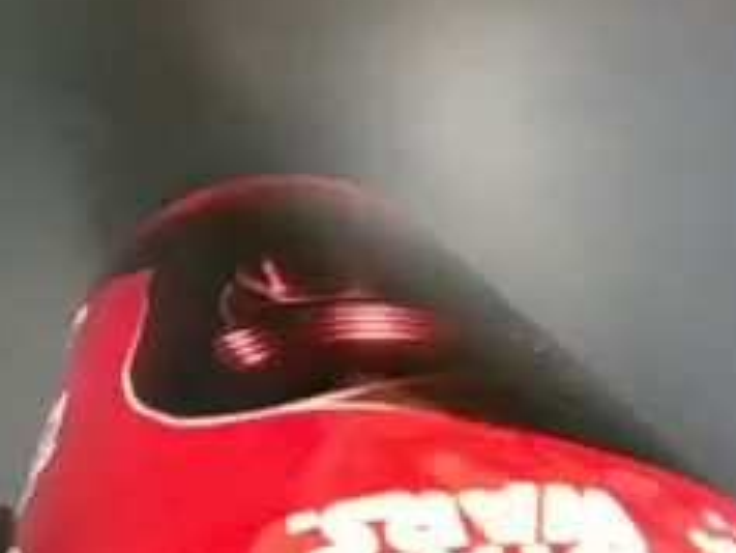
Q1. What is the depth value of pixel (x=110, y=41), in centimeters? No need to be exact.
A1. 18 centimeters

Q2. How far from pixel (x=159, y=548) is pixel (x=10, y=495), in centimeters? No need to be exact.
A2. 15 centimeters

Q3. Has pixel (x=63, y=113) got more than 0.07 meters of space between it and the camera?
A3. yep

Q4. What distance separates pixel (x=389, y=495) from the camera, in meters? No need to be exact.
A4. 0.06 meters

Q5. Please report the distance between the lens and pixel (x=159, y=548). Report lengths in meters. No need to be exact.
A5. 0.06 meters

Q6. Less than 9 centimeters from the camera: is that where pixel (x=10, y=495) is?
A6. nope

